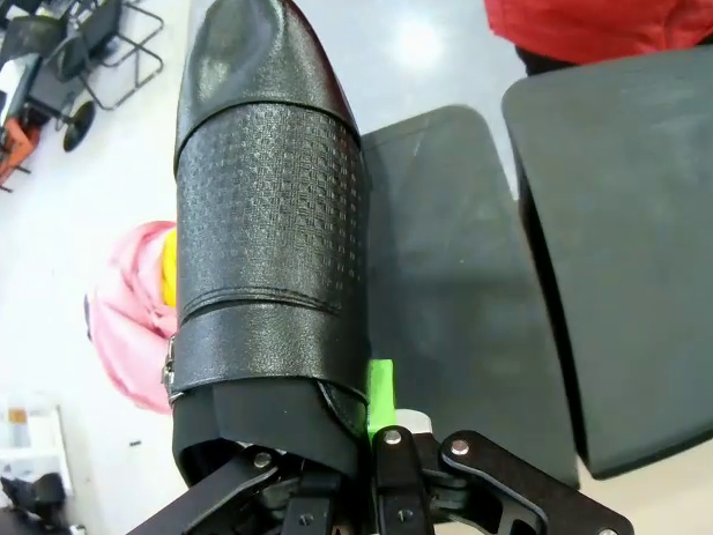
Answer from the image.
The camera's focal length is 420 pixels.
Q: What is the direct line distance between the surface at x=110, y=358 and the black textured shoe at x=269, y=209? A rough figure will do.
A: approx 28 inches
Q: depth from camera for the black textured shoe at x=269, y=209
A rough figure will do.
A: 5 inches.
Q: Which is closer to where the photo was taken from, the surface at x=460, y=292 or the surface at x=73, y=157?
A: That's the surface at x=460, y=292.
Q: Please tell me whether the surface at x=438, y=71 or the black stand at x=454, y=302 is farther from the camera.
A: The surface at x=438, y=71 is more distant.
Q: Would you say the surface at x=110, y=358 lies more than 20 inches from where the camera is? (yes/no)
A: yes
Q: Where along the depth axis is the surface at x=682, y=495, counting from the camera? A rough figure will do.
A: Around 9 inches.
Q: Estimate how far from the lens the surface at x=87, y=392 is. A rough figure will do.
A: The depth is 68 inches.
